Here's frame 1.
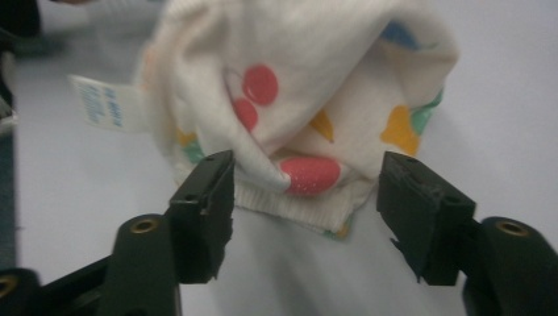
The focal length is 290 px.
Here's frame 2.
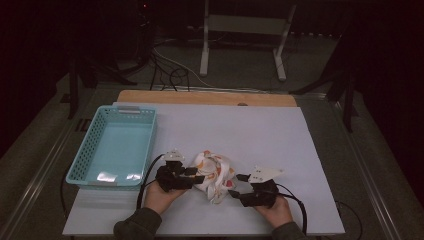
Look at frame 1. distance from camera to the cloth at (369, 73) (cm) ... 12.6
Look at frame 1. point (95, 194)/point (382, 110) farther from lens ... point (95, 194)
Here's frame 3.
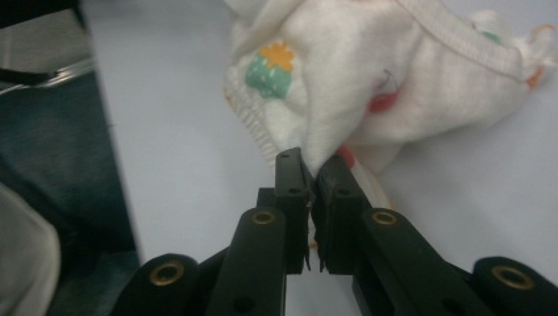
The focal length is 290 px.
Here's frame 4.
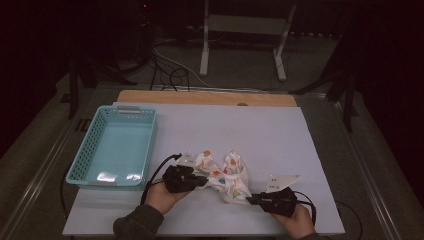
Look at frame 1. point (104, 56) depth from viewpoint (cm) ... 24.0
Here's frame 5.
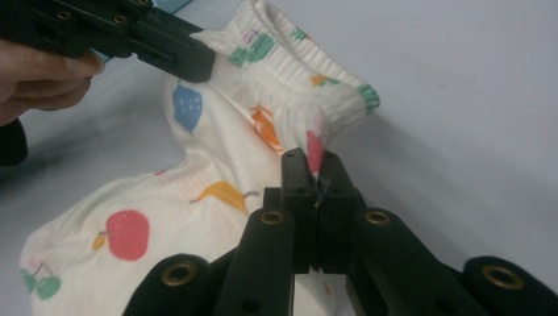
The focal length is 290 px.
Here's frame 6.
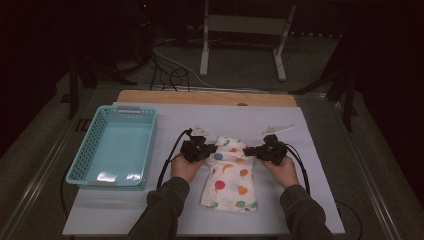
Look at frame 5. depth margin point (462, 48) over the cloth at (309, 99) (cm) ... 8.4
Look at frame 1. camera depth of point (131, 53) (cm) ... 24.0
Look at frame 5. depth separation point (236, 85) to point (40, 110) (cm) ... 17.2
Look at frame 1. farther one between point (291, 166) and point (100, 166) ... point (100, 166)
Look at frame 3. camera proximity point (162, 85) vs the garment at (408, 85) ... garment at (408, 85)
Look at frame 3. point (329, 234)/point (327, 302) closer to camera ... point (329, 234)
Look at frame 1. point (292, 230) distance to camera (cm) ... 14.5
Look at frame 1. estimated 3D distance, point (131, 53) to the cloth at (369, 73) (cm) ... 20.7
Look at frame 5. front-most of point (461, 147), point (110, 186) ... point (461, 147)
